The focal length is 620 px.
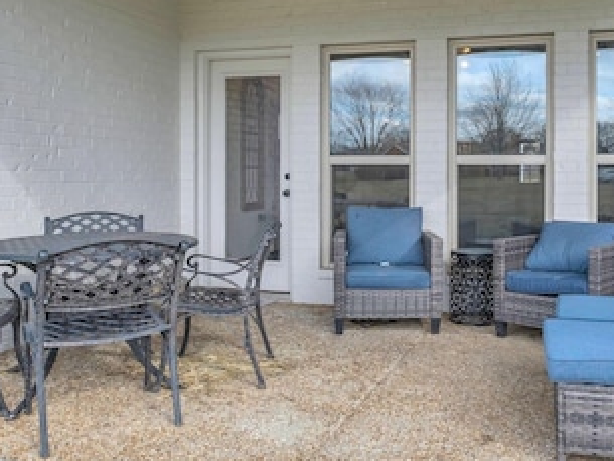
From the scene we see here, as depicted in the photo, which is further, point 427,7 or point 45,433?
point 427,7

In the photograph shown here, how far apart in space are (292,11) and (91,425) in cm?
361

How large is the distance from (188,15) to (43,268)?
3560mm

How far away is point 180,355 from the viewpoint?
386 centimetres

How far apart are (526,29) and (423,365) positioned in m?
2.72

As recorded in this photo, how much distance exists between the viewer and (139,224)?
4.10 metres

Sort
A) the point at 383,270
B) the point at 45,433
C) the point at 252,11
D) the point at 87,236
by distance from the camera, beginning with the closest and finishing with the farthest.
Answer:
1. the point at 45,433
2. the point at 87,236
3. the point at 383,270
4. the point at 252,11

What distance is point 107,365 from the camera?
12.4ft

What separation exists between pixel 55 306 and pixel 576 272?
10.0 ft

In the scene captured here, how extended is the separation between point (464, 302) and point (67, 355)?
2.60 m

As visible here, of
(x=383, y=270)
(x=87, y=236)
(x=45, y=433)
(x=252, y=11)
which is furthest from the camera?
(x=252, y=11)

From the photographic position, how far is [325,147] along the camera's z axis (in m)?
5.27

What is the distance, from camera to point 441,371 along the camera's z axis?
3.43 meters

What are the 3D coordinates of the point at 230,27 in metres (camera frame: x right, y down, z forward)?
(-0.65, -1.79, 5.41)

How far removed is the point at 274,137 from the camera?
551 centimetres

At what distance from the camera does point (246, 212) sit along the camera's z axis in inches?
223

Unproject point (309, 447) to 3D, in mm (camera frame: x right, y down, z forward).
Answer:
(24, 851, 2578)

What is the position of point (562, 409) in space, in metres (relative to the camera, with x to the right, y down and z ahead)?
(0.95, 0.66, 2.26)

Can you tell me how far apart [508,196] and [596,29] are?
1454mm

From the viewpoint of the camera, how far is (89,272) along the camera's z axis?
9.07 ft

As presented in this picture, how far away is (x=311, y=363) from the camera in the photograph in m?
3.67

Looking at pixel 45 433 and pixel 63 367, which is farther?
pixel 63 367
